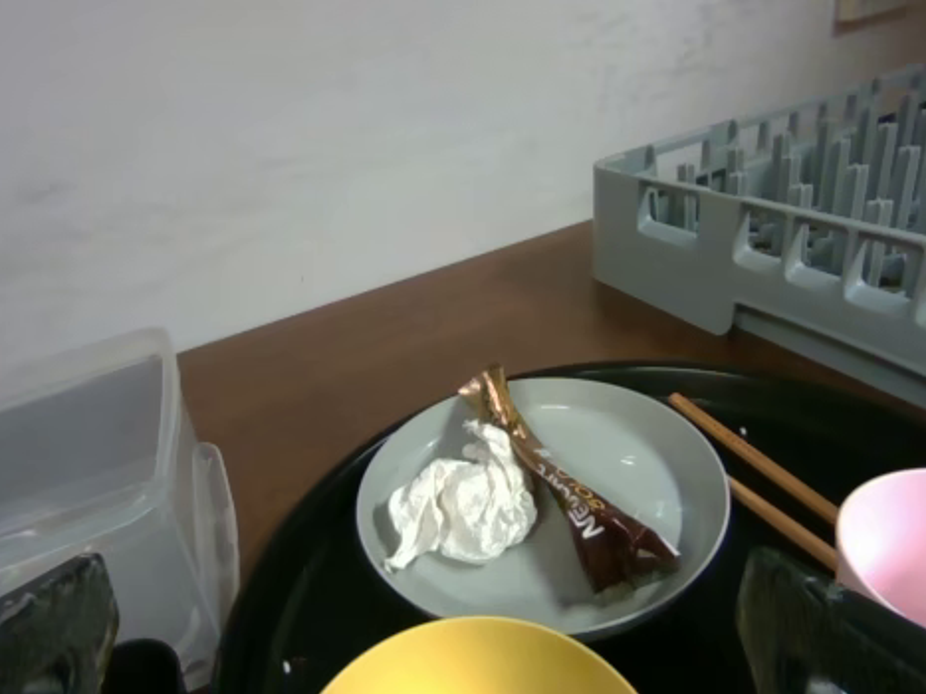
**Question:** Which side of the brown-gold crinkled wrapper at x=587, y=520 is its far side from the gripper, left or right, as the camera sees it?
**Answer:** right

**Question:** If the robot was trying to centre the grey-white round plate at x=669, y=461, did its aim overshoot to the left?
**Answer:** yes

